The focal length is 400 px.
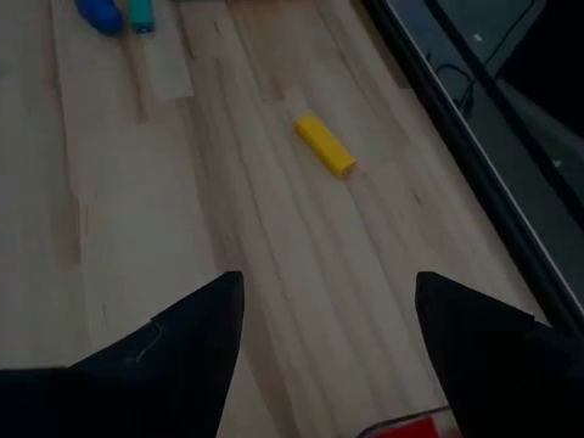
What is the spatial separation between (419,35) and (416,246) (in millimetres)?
1724

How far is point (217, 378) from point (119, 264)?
0.959 ft

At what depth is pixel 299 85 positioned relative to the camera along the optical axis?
0.459 meters

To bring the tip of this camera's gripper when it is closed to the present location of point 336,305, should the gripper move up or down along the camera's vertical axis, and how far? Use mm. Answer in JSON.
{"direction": "down", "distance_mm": 57}

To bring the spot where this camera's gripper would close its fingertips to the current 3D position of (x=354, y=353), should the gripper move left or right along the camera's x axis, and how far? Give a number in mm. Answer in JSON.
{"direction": "right", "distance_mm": 41}

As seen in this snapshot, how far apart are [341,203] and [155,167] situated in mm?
186

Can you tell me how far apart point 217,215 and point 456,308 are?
309mm

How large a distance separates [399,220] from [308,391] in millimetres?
181

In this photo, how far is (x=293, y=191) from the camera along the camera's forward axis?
1.293 ft

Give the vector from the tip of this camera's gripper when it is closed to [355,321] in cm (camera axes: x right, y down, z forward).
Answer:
(4.4, 7.0, 23.3)

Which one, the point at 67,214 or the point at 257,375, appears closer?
the point at 257,375

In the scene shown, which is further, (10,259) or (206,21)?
(206,21)

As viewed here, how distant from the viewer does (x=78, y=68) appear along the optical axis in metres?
0.438

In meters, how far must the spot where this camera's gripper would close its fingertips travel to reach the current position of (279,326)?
0.237

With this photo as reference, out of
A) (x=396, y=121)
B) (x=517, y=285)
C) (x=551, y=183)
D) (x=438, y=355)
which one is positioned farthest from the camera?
(x=551, y=183)

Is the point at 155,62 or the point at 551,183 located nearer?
the point at 155,62

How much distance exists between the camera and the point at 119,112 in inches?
16.39

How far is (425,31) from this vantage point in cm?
182.5

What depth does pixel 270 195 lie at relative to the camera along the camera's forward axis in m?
0.389

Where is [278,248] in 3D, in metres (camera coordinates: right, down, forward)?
(-0.013, 0.027, 0.366)

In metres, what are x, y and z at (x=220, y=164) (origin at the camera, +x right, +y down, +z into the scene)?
(-0.071, -0.054, 0.400)

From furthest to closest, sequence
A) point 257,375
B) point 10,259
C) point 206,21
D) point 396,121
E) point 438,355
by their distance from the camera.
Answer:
point 206,21 → point 396,121 → point 10,259 → point 257,375 → point 438,355

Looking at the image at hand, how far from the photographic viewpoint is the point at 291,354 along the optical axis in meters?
0.325

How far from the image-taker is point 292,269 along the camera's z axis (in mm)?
358

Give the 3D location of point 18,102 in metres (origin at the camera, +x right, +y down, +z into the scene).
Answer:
(-0.283, -0.120, 0.410)

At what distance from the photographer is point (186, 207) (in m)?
0.375

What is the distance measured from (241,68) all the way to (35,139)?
228 mm
